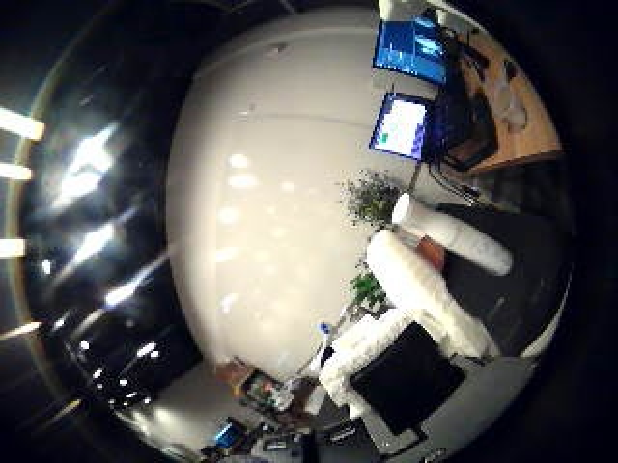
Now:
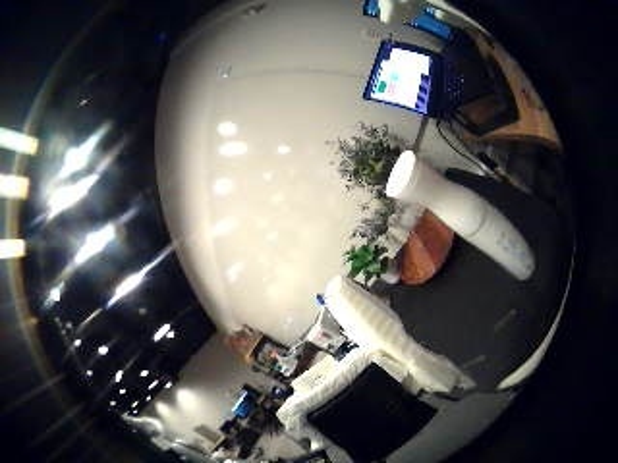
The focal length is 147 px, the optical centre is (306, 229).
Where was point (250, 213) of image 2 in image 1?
[254, 243]
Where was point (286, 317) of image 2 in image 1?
[282, 350]
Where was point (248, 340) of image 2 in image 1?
[238, 372]
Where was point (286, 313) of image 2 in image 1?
[282, 346]
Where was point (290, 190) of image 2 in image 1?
[296, 223]
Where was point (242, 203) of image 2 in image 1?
[247, 233]
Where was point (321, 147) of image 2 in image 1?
[326, 187]
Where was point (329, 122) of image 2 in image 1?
[333, 165]
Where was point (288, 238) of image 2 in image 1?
[291, 269]
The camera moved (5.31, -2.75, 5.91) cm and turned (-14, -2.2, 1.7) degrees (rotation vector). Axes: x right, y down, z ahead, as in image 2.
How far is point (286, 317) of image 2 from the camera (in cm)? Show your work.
Same point in image 1: (282, 350)
Lens distortion: too large to triangulate
Estimated depth ≈ 144.4 cm
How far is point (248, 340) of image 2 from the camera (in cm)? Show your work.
Same point in image 1: (238, 372)
Lens distortion: too large to triangulate
Estimated depth ≈ 197.2 cm
